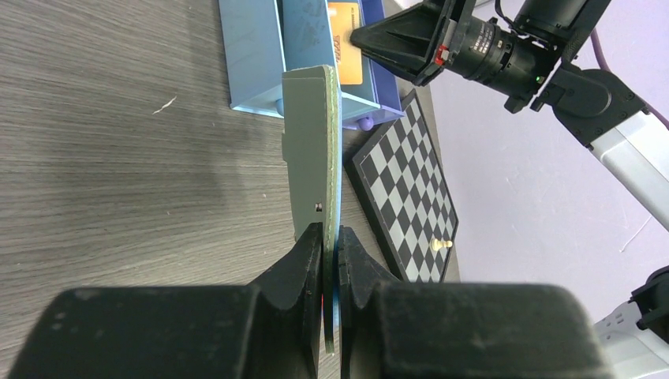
Q: I want to know how far the spot at (518, 126) is from the camera. (Unit: centimetres)
A: 73.7 centimetres.
Q: Which is the closer of the two, the spot at (301, 151) or the spot at (647, 21)?
A: The spot at (301, 151).
Q: What's the spatial distance between the spot at (132, 123) and the spot at (647, 21), in centimetres?
A: 85.0 centimetres.
Q: I'd like the distance from the camera to the spot at (213, 257). (Unit: centimetres)
A: 26.5 centimetres.
Q: Tell me how far it is between the spot at (433, 27) and the spot at (213, 257). (Unit: centimetres)
A: 30.3 centimetres.
Q: What's the z-distance of the spot at (433, 27) from the camera, in centimetres?
A: 34.5 centimetres.
Q: Which is the far one, the spot at (132, 123) or the spot at (591, 94)?
A: The spot at (591, 94).
Q: Please compute the straight-line distance between the spot at (301, 151) and the spot at (518, 126). (Unit: centimetres)
A: 75.9 centimetres.
